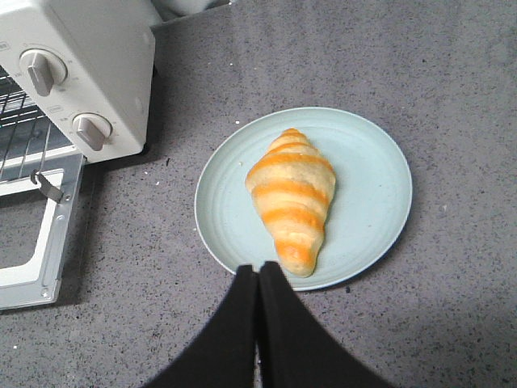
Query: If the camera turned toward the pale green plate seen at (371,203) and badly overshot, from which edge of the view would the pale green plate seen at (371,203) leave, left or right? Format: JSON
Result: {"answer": "left"}
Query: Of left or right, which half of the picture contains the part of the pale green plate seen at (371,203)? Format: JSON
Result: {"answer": "right"}
